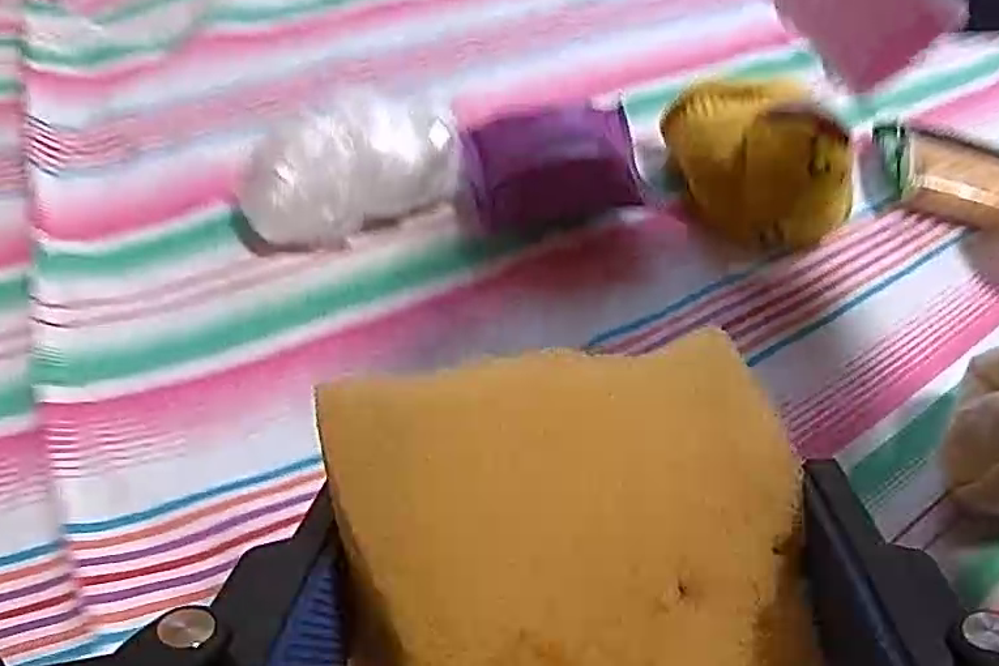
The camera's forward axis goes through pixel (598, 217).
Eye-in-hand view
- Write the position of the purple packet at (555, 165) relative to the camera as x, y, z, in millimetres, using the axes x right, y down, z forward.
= (-10, -29, 262)
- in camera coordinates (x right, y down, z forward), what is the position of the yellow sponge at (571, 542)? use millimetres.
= (-2, 36, 97)
